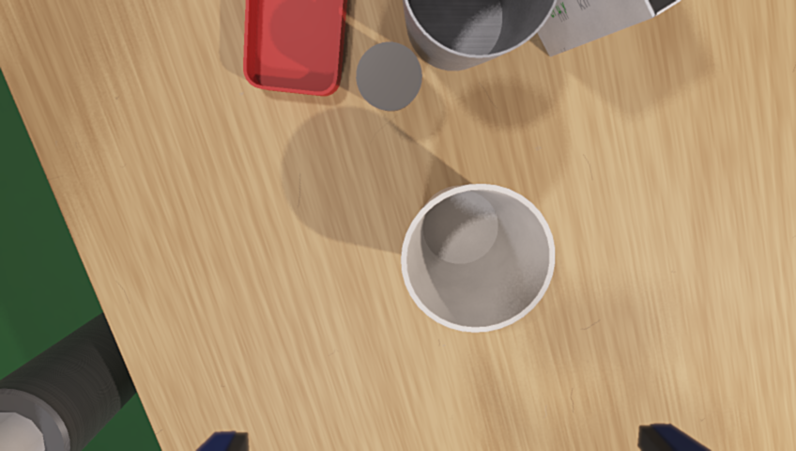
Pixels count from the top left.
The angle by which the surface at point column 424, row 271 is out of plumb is 9°.
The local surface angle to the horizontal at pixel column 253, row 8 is 88°.
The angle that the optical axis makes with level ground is 78°.
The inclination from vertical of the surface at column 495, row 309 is 8°.
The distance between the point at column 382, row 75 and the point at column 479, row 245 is 15 cm.
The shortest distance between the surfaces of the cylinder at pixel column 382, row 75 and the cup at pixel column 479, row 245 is 6 cm.
